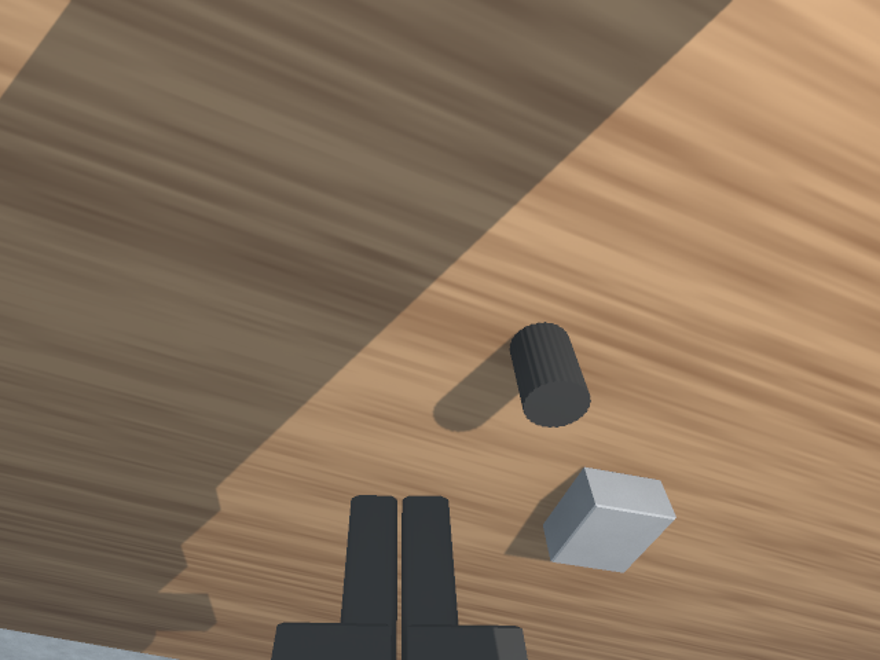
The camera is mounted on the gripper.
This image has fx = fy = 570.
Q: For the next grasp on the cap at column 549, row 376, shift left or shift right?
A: Right.
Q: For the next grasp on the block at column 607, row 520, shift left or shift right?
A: Right.
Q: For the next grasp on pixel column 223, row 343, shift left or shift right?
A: Left.
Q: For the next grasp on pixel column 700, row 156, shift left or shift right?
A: Right.
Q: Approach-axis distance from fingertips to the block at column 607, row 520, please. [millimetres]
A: 71 mm.
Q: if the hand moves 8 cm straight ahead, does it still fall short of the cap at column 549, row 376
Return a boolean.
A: False
